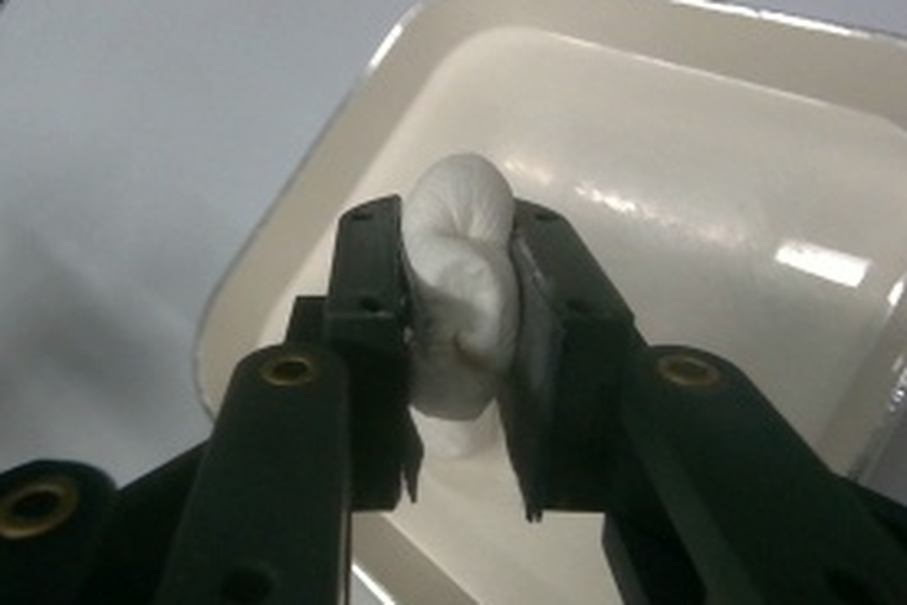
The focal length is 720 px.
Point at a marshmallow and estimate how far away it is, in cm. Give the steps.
Position in the image: (458, 205)
Opposite edges: (456, 156), (465, 419)
Size in the image = sqrt((465 - 456)**2 + (419 - 156)**2) = 263 px
Actual size ~ 3.8 cm
Depth = focal length * actual size / size in the image = 720 * 3.8 / 263 = 10.4 cm
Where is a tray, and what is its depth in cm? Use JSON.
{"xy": [767, 152], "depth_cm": 16.2}
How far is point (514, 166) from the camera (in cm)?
19.5
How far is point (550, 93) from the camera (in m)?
0.199
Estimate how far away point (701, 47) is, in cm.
17.3
